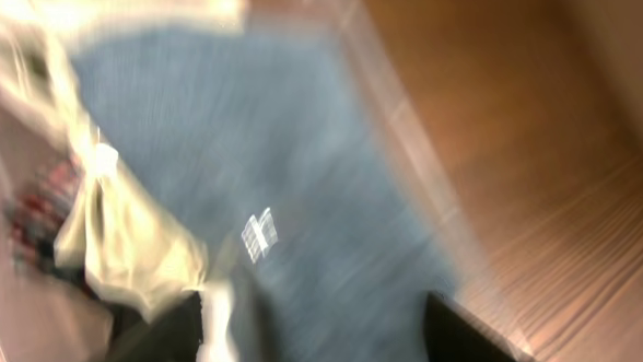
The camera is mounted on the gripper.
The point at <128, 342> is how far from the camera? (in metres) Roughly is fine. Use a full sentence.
Seen from the camera, the point at <128, 342> lies at a depth of 0.06 m.
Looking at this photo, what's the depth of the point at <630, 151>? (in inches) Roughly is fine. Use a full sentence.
The point at <630, 151> has a depth from the camera of 23 in.
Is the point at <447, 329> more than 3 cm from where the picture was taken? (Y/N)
Y.
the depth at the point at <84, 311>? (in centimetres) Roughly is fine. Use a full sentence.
The range from the camera to the point at <84, 311> is 25 cm.
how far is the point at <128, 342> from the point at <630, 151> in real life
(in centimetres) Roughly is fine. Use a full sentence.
The segment joining the point at <630, 151> and the point at <128, 342> has a length of 75 cm.
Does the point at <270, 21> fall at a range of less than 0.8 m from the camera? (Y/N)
Y.
